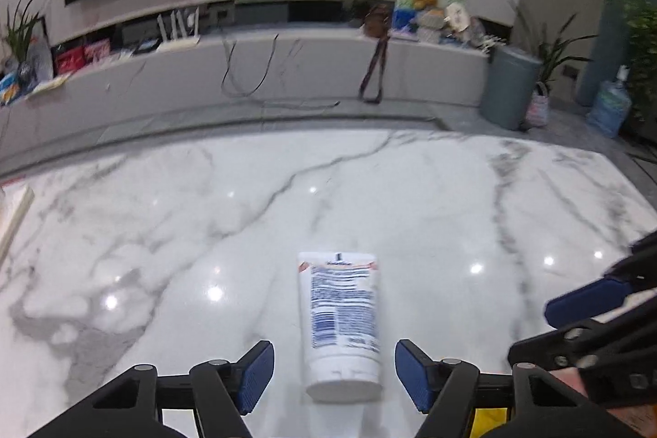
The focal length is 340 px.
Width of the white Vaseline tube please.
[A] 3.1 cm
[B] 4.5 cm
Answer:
B
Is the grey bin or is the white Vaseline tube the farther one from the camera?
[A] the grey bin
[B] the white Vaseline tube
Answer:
A
